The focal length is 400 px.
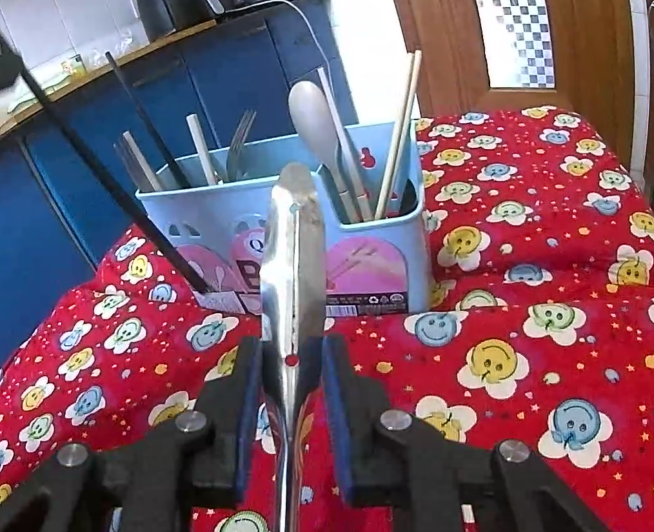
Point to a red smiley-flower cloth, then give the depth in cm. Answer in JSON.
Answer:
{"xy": [545, 347], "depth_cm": 19.6}

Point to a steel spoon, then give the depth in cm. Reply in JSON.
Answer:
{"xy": [293, 250], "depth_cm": 12.8}

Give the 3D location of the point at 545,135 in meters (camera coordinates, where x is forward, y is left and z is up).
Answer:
(0.383, -0.252, 0.142)

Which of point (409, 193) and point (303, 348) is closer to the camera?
point (303, 348)

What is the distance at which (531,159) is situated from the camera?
352 millimetres

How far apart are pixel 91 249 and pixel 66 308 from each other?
1.492 ft

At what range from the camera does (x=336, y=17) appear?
52.81 inches

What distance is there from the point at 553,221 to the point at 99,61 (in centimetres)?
121.3

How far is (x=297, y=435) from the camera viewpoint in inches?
4.18

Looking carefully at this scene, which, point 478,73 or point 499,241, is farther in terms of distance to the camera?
point 478,73

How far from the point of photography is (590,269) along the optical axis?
0.24 meters

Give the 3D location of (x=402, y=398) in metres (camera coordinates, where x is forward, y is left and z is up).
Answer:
(0.202, -0.041, -0.071)

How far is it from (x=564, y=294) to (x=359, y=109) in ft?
5.02

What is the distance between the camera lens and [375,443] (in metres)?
0.08

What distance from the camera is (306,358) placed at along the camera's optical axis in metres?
0.12

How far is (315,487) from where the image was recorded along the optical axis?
17.3 cm

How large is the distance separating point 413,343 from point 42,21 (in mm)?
1418

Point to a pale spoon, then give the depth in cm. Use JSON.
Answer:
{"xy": [310, 115], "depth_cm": 23.8}

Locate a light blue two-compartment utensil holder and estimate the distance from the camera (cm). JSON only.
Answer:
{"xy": [371, 263], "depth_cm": 23.4}

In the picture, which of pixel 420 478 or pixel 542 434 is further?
pixel 542 434

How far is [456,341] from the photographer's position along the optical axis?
21.9 cm

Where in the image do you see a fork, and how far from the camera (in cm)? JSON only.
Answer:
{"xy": [242, 139], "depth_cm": 27.0}
